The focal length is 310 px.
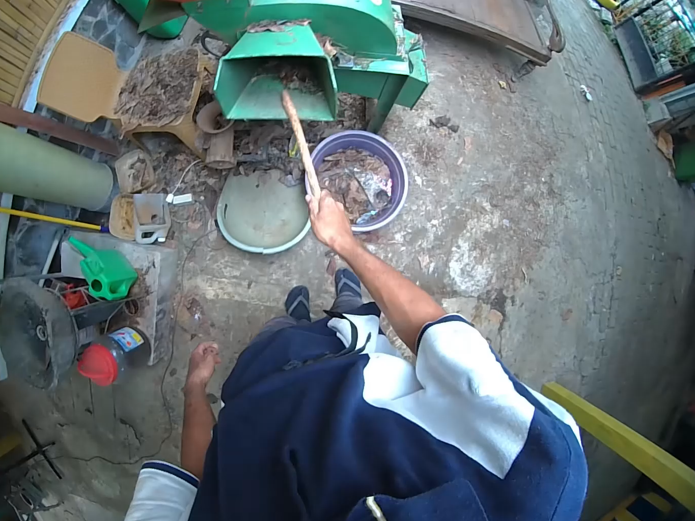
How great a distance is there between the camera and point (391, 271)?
0.51 metres

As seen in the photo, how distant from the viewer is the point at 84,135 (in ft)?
3.74

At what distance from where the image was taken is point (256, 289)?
1.47 meters

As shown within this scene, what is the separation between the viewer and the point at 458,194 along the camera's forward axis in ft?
5.08

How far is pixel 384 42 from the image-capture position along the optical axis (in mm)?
680

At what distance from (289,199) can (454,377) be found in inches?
50.62

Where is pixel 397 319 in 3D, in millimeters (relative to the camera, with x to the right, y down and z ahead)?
(79, 91, 480)

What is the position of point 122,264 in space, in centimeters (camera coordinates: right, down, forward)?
(-98.2, 1.9, 111.8)

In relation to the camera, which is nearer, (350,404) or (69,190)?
(350,404)

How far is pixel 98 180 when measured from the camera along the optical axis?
112.1cm

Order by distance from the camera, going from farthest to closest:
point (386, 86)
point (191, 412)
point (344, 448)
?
point (386, 86) > point (191, 412) > point (344, 448)

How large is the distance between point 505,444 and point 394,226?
4.490 feet

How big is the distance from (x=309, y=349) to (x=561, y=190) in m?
2.05

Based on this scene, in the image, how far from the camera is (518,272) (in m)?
1.60

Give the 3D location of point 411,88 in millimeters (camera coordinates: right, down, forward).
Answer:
(224, -543, 879)

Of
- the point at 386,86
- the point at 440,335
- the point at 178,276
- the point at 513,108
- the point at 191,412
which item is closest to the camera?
the point at 440,335

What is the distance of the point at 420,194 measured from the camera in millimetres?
1523

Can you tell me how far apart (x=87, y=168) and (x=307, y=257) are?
3.840ft

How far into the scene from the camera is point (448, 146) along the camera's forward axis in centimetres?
155.0

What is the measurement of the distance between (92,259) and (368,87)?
4.083 feet

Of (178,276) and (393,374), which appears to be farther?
(178,276)

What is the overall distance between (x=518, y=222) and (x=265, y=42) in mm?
1613
